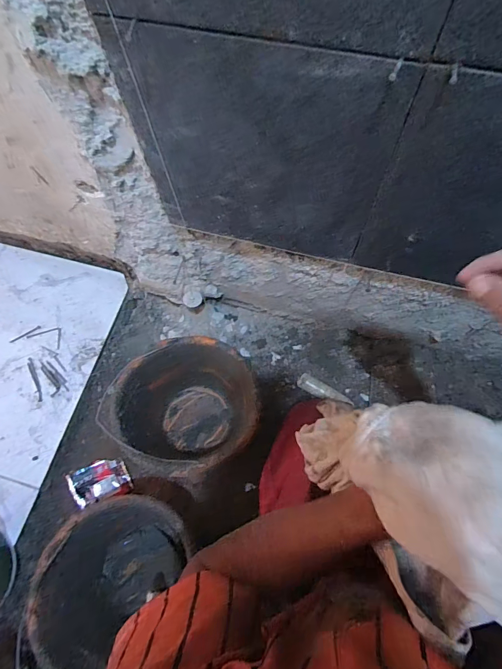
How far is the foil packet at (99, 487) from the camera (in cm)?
76.4
